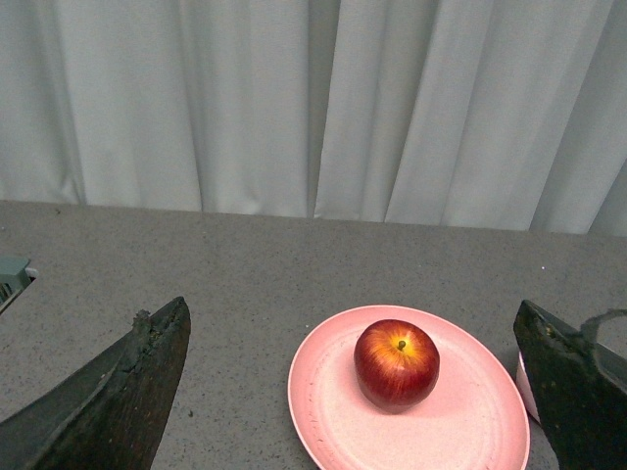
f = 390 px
To grasp the apple, the jaws have to slide right.
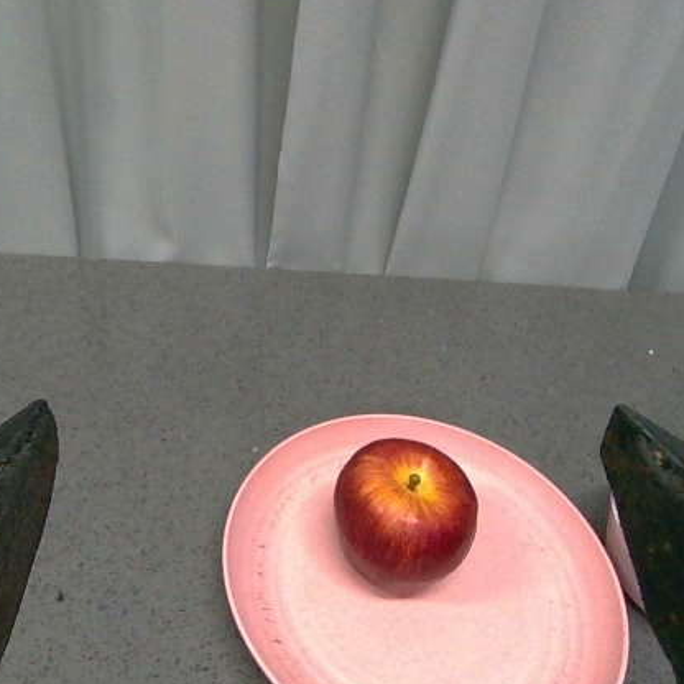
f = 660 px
To grasp the apple, the jaws have to slide right.
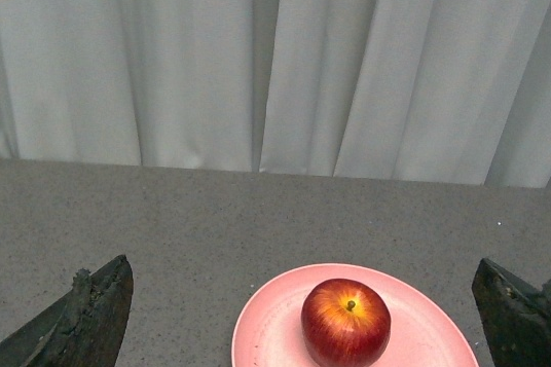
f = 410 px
To grasp the apple, the jaws have to slide right.
